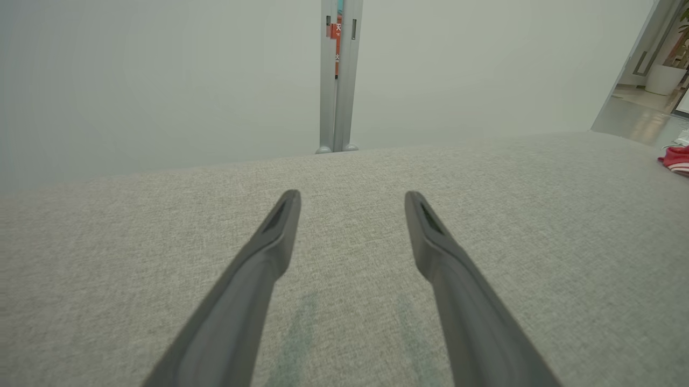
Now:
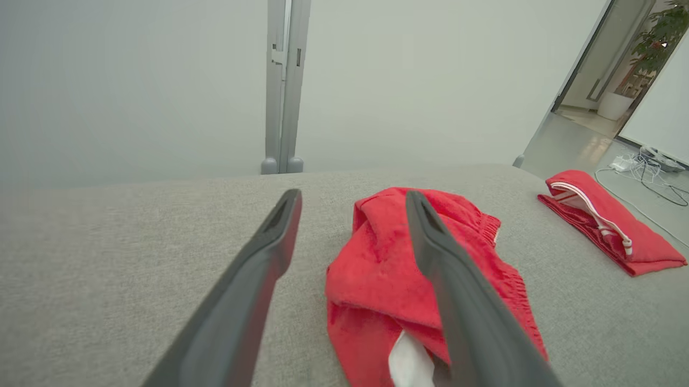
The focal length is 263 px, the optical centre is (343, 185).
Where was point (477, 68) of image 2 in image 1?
[543, 30]
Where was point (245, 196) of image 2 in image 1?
[335, 167]
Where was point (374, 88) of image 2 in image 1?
[434, 59]
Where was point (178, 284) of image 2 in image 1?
[299, 263]
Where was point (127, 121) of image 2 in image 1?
[180, 110]
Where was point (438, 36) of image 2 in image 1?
out of view
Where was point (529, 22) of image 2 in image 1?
out of view
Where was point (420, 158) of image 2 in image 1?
[480, 138]
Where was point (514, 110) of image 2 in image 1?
[581, 78]
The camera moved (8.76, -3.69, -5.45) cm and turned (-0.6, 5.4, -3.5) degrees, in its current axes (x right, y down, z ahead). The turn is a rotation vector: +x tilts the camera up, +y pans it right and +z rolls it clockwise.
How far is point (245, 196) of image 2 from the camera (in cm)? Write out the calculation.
Match in image 1: (335, 167)
Lens distortion: small
Corrected for the turn = (335, 167) rotated by (0.6, -5.4, 3.5) degrees = (311, 163)
Shift in x = 311 - 245 = 66 px
Pixels from centre = 311 - 343 = -32 px
Depth = (focal length × move right - pixels from centre × move ahead) / shift = (263 × 8.76 - (-32) × (-5.45)) / 66 = (2303.88 - 174.4) / 66 = 2129.48 / 66 = 32.3 cm
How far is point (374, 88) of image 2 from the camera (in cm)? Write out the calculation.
Match in image 1: (434, 59)
Lens distortion: small
Corrected for the turn = (434, 59) rotated by (0.6, -5.4, 3.5) degrees = (415, 64)
Shift in x = 415 - 374 = 41 px
Pixels from centre = 415 - 343 = 72 px
Depth = (focal length × move right - pixels from centre × move ahead) / shift = (263 × 8.76 - 72 × (-5.45)) / 41 = (2303.88 - (-392.4)) / 41 = 2696.28 / 41 = 65.8 cm
